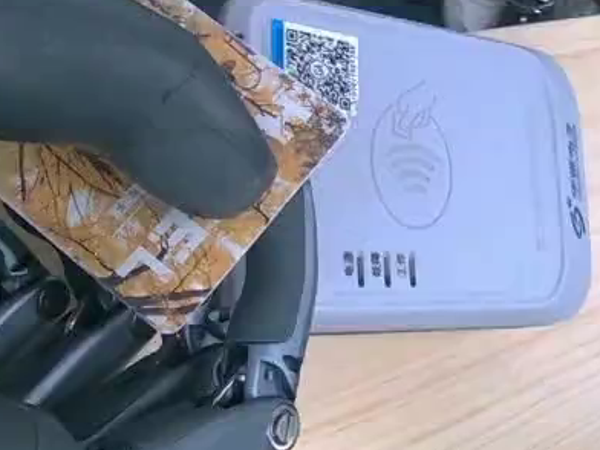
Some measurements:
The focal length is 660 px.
Of the spot at pixel column 456, row 360 and the grey sensor at pixel column 456, row 169, the more remote from the camera is the spot at pixel column 456, row 360.
The distance between the lens and the spot at pixel column 550, row 313 is twenty centimetres.
In camera coordinates, the spot at pixel column 383, row 60 has a depth of eighteen centimetres.
The spot at pixel column 544, row 231 is at a depth of twenty centimetres.
The z-distance from the camera to the spot at pixel column 504, row 267 is nineteen centimetres.
The range from the camera to the spot at pixel column 463, row 377 is twenty-one centimetres.
